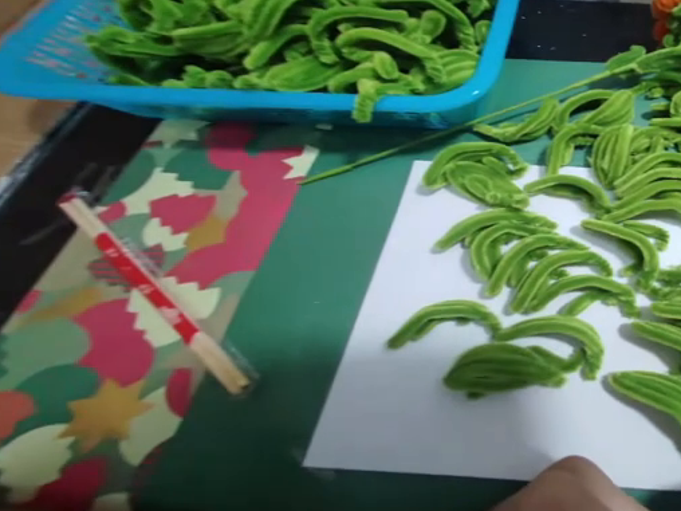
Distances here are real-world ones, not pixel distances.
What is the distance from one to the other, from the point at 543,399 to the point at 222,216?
0.767ft

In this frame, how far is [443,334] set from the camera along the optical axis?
24.4cm

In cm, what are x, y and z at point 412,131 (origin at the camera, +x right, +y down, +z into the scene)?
(3.5, -10.7, 30.1)

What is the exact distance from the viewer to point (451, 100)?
224 millimetres

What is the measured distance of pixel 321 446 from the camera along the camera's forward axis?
0.834 feet

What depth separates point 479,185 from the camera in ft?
0.82

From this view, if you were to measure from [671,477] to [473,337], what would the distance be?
12.2cm

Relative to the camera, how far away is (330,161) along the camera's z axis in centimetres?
31.7

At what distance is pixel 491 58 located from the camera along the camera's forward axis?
8.60 inches

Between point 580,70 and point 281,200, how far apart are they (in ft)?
0.75

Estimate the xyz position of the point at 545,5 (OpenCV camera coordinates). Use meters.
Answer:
(0.130, -0.260, 0.289)

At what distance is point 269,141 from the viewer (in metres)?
0.34

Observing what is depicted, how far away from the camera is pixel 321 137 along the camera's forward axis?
33.2cm

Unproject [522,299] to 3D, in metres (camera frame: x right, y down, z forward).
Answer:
(0.079, 0.034, 0.215)

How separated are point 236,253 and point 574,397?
0.707 feet

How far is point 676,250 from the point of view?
0.19 metres
